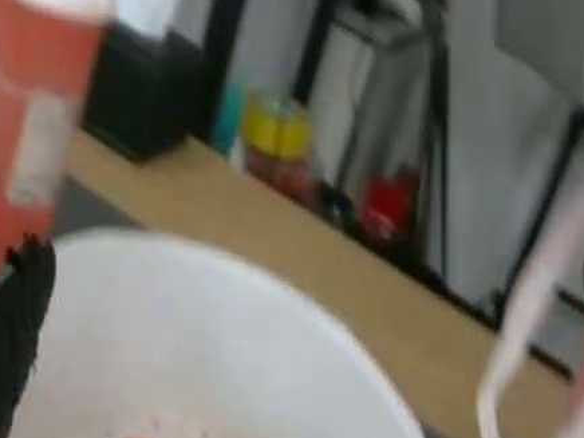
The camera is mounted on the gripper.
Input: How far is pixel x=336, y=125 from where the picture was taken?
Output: 1.89 meters
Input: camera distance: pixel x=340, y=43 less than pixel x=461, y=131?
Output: yes
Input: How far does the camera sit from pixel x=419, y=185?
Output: 2.72 meters
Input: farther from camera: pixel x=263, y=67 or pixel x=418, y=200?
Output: pixel x=418, y=200
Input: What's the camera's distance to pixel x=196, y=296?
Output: 0.40 meters
